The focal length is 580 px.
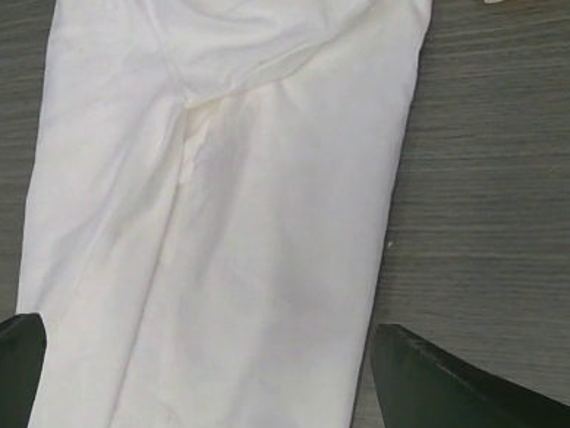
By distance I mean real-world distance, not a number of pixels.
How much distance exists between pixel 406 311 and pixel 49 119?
0.821 feet

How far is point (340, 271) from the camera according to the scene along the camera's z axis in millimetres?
317

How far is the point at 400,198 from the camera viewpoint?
0.321 metres

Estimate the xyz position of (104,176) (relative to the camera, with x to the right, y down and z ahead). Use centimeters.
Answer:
(-11.1, -2.3, 34.8)

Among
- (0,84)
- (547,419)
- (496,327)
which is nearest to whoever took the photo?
(547,419)

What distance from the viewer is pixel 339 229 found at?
0.321m

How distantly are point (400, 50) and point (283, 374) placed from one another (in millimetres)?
187

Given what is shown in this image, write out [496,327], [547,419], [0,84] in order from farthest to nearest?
[0,84] > [496,327] > [547,419]

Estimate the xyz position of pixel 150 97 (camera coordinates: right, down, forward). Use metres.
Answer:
(-0.081, -0.070, 0.345)

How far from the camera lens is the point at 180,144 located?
0.340 meters

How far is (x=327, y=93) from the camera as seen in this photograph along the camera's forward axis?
1.064 ft

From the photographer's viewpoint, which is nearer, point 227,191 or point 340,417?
point 340,417

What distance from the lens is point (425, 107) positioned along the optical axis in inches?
12.73

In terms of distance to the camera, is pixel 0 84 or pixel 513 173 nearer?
pixel 513 173

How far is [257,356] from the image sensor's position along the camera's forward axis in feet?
1.072

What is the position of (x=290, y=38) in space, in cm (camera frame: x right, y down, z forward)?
(0.2, -9.5, 32.6)

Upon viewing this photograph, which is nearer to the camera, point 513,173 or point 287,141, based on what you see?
point 513,173

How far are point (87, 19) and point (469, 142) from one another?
241mm

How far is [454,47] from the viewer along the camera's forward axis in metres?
0.324

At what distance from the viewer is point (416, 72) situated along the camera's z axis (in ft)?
1.055

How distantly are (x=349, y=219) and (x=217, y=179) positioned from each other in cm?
8.1

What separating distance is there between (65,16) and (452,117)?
245 mm

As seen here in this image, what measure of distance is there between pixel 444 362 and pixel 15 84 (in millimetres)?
379
